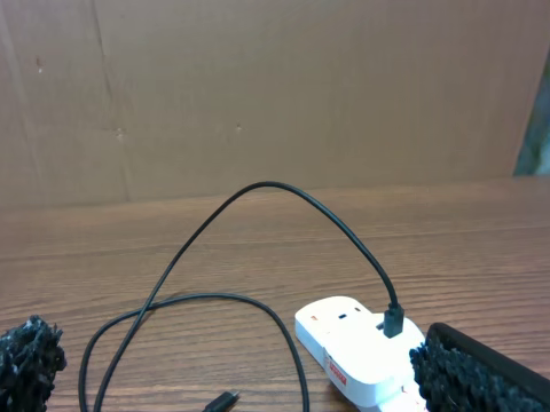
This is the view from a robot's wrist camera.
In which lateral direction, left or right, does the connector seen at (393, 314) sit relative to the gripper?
right
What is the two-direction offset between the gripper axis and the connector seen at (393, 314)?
right by 0.101 metres and down by 0.103 metres
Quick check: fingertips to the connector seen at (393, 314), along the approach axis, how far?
0.129 metres
